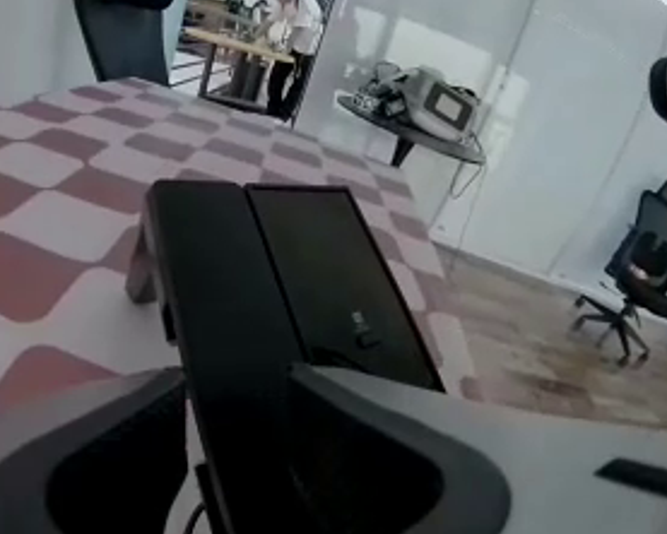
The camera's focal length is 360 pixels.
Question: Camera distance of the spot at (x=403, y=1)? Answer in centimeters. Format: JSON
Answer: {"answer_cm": 176.3}

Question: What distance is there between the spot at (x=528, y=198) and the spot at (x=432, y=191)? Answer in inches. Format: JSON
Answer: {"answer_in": 27.5}

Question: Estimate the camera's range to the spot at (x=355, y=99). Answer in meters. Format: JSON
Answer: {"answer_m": 1.646}

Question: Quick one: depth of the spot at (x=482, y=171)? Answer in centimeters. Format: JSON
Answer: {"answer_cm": 237.3}

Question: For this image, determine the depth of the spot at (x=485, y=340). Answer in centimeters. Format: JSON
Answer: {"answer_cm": 203.7}

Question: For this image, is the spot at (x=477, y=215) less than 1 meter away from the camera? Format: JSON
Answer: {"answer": false}

